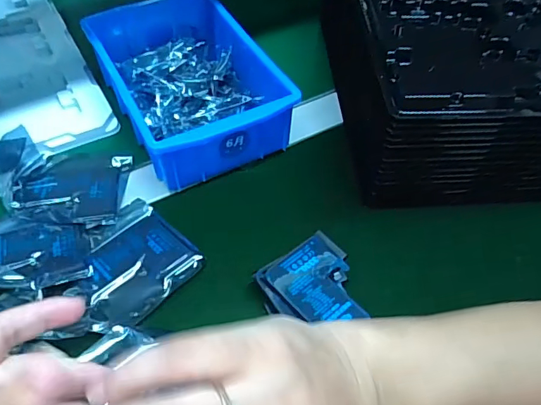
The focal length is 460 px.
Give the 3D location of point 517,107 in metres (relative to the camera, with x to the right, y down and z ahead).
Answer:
(0.174, -0.066, 0.323)

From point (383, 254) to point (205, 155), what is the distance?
0.167 metres

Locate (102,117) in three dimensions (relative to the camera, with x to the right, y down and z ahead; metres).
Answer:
(-0.159, -0.079, 0.445)

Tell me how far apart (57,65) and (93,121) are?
0.320 feet

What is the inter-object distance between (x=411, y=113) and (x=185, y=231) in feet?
0.647

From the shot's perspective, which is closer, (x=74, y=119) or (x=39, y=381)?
(x=39, y=381)

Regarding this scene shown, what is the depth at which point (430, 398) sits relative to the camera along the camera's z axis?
0.200 m

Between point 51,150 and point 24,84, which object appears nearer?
point 51,150

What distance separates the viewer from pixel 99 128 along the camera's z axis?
1.446 feet

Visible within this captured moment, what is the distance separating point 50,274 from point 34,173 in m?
0.119

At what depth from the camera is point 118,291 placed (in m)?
0.334

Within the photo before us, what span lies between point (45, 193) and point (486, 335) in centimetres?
35.3

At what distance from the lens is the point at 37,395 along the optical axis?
6.84 inches

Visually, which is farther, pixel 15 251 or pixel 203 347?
pixel 15 251

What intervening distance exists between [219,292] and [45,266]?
130mm

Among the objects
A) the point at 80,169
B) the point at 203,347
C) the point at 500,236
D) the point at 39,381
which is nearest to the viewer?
the point at 203,347

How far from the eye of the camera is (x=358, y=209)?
395 millimetres

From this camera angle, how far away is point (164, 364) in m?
0.144

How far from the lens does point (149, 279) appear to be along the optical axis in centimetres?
34.3

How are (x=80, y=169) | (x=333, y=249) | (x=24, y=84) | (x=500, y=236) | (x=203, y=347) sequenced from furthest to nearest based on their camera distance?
(x=24, y=84)
(x=80, y=169)
(x=500, y=236)
(x=333, y=249)
(x=203, y=347)

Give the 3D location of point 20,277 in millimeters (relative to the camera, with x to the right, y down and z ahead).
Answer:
(-182, 56, 338)

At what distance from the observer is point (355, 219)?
390 mm

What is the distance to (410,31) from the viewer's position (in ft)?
1.305
